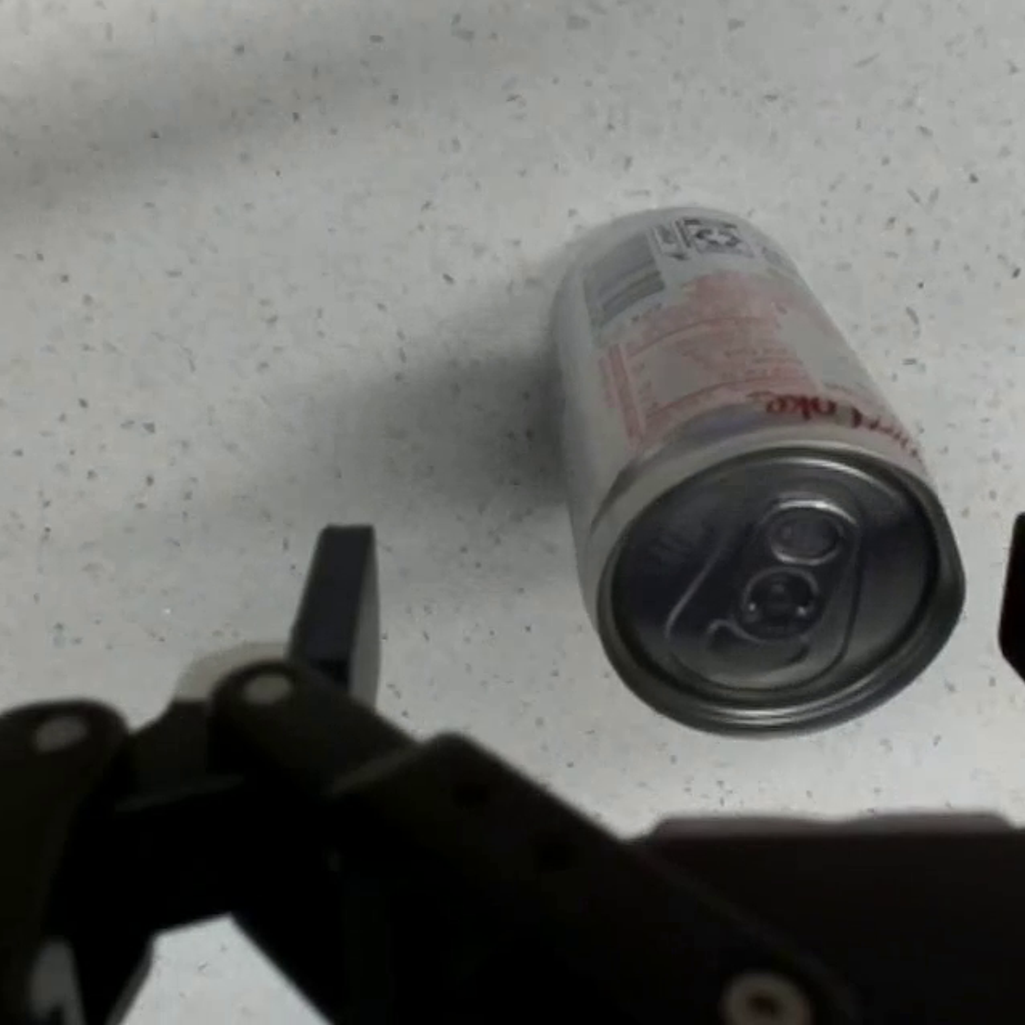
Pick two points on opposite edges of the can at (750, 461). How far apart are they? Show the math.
Actual size ~ 5.1 cm
Edges: (575, 535), (888, 403)
Size in pixels = sqrt((888 - 575)**2 + (535 - 403)**2) = 340 px
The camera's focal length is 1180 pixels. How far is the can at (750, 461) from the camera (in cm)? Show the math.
Distance = focal length * actual size / size in pixels = 1180 * 5.1 / 340 = 17.7 cm
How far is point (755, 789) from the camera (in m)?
0.331
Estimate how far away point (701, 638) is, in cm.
17.8
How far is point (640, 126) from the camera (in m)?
0.244
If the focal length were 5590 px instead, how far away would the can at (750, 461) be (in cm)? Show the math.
Distance = focal length * actual size / size in pixels = 5590 * 5.1 / 340 = 83.8 cm
